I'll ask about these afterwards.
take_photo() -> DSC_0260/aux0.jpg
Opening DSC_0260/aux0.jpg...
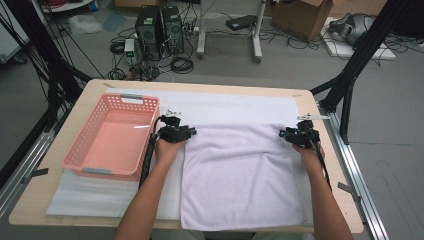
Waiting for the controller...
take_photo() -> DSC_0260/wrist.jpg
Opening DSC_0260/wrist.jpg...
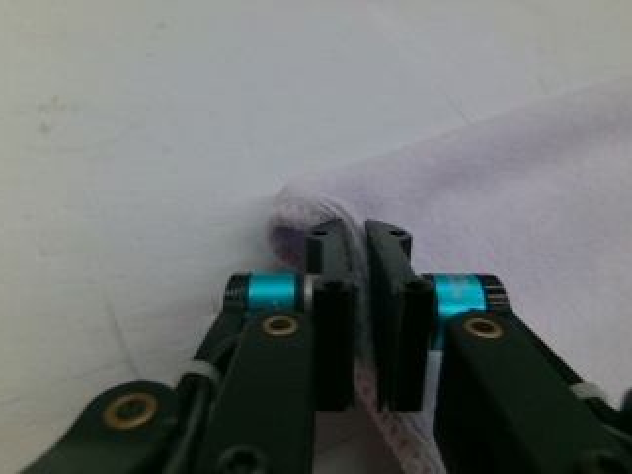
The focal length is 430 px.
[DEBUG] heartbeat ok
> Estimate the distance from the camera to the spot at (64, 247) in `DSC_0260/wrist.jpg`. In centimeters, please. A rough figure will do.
10cm
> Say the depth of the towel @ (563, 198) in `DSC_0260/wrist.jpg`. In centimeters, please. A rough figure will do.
16cm
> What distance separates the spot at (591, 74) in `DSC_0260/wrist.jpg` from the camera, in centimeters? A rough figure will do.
23cm
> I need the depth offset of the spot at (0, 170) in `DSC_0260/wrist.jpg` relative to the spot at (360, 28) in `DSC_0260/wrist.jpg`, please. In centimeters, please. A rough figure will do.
-8cm
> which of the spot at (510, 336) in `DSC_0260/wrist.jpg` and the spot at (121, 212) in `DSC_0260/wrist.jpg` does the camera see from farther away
the spot at (121, 212) in `DSC_0260/wrist.jpg`
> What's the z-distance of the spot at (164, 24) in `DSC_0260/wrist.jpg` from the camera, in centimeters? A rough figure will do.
16cm
